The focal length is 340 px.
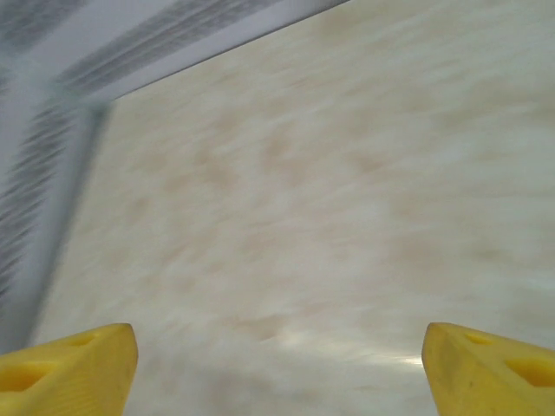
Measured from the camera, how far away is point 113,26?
22.22 inches

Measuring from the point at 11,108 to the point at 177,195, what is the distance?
1.515 ft

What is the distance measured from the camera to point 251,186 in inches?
17.08

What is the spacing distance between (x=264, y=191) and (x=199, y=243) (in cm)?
11.6

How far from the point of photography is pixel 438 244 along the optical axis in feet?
0.96

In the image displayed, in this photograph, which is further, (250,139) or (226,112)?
(226,112)

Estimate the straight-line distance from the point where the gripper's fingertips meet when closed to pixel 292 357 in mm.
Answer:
259

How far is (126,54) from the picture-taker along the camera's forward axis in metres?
0.62

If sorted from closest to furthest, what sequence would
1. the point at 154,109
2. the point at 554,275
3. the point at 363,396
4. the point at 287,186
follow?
1. the point at 554,275
2. the point at 363,396
3. the point at 287,186
4. the point at 154,109

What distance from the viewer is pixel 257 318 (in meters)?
0.36

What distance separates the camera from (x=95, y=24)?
1.855 feet

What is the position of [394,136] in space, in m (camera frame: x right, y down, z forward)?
(0.119, -0.077, 0.348)

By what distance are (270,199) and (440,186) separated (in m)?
0.19

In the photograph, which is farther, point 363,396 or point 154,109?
point 154,109

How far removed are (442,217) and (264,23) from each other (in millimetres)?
401

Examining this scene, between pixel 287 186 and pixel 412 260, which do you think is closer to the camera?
pixel 412 260

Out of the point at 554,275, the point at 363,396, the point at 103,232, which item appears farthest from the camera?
the point at 103,232

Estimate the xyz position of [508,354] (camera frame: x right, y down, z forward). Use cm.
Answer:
(4.9, 3.0, 7.2)

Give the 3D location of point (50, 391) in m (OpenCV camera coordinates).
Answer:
(-0.040, 0.032, 0.060)

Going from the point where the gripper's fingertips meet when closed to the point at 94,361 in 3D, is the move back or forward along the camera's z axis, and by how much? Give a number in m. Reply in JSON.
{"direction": "back", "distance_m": 0.020}

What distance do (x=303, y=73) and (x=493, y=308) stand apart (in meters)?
0.35

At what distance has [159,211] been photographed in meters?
0.53

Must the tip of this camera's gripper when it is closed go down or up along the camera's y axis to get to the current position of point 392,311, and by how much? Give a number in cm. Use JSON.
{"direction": "down", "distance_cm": 5.1}

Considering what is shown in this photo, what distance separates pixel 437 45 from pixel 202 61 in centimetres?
40.0

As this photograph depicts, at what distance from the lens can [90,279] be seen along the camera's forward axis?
56.7cm

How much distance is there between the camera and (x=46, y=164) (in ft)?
2.39

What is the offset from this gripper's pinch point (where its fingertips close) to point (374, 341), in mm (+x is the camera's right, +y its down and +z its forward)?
(83, 78, 201)
